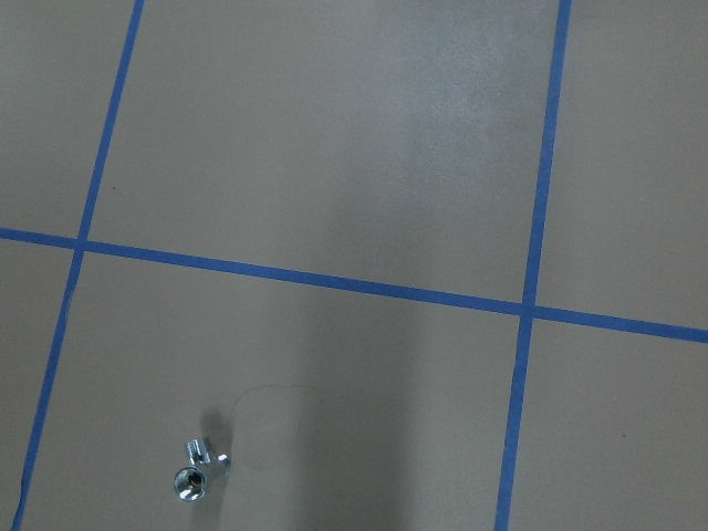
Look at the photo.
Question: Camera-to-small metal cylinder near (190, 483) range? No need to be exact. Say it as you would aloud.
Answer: Three hundred seventy-eight millimetres

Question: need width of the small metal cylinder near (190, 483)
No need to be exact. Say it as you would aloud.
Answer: Twenty-two millimetres

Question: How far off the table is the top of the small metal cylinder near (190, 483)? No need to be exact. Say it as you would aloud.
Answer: Fifty-seven millimetres

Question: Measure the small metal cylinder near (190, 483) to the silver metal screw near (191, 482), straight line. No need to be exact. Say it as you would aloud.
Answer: Two millimetres

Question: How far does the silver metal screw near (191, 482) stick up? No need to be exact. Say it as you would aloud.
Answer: Fifty-seven millimetres

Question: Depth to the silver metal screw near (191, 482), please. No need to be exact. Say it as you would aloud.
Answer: Three hundred eighty-one millimetres

